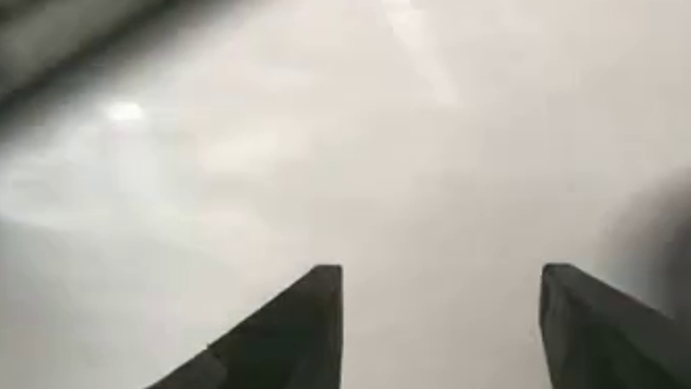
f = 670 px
Camera-to-spot at (x=371, y=178) range?

12.0 inches.

Tell me how far into the scene the spot at (x=15, y=381) sits, measured from the camera.

13.4 inches.

Not the pixel distance, the real one: how far is the spot at (x=152, y=123) from the spot at (x=371, y=178)?

5.0 inches.

How far back is the spot at (x=152, y=123) relative to the spot at (x=644, y=100), as seen by the camera?

3.3 inches.

